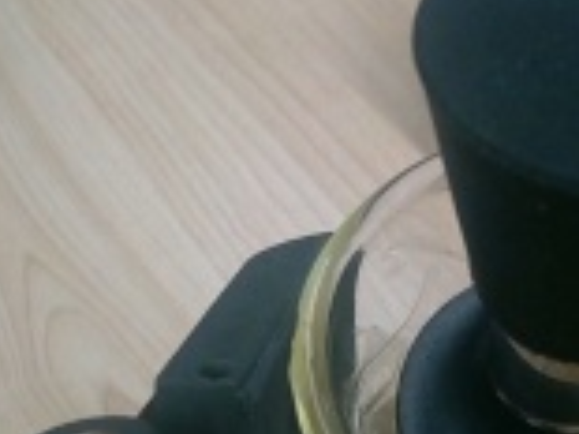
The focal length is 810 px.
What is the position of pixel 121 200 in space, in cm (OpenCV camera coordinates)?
(-6.6, -0.7, 35.8)

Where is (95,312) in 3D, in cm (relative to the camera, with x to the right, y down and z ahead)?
(-6.9, 3.5, 32.3)

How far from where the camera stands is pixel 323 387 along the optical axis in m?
0.07

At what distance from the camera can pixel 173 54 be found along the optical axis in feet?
1.36

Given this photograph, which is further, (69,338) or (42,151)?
(42,151)

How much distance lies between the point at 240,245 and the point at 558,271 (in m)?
0.29

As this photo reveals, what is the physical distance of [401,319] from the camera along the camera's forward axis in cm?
7.7

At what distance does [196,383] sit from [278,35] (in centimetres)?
36.2

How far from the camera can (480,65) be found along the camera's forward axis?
0.131ft

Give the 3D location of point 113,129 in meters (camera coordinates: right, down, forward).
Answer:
(-0.074, -0.038, 0.387)

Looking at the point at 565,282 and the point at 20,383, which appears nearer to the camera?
the point at 565,282

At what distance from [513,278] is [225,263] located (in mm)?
285

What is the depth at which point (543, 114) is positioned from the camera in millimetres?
37

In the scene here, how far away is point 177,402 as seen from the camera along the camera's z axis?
0.07m

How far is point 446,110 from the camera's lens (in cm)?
3.9

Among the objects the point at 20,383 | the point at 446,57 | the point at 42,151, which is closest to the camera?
the point at 446,57

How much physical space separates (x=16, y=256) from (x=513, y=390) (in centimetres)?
30.6

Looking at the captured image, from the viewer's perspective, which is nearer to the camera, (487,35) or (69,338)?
(487,35)

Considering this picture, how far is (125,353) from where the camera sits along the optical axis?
1.016 ft

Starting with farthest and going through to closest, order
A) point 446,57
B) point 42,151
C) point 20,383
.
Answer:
point 42,151
point 20,383
point 446,57

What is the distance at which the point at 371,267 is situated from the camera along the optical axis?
0.08 metres

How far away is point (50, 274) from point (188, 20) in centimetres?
15.9
